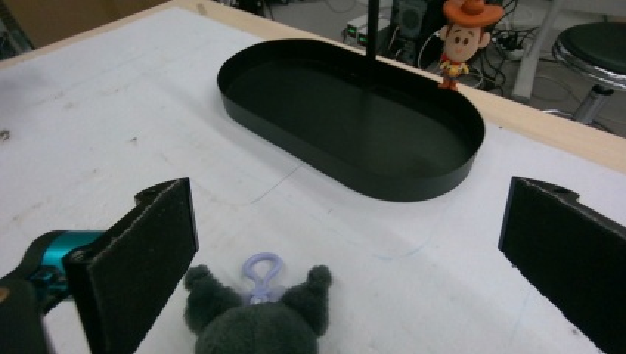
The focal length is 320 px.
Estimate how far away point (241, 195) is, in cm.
28.2
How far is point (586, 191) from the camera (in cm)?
27.0
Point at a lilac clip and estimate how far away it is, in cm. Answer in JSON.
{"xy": [270, 294], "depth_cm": 21.4}
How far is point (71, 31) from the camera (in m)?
1.519
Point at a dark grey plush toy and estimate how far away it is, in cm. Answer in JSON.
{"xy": [279, 328], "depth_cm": 16.1}
